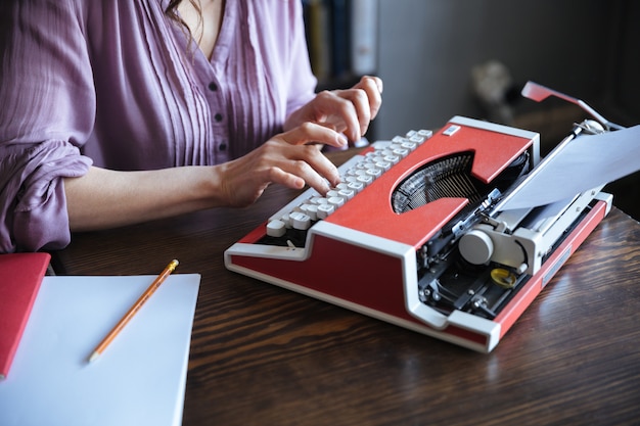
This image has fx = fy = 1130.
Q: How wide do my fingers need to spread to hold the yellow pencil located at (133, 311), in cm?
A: 0.7 cm
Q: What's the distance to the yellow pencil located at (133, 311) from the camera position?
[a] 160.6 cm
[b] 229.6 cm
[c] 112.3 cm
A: c
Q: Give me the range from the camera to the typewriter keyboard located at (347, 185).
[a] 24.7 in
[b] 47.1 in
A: b
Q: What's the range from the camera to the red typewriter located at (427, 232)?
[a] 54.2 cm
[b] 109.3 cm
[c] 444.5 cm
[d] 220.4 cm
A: b
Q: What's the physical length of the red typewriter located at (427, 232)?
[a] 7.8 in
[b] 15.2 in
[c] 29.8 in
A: b
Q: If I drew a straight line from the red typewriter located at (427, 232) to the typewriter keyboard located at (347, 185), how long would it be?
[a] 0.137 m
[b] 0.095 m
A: a
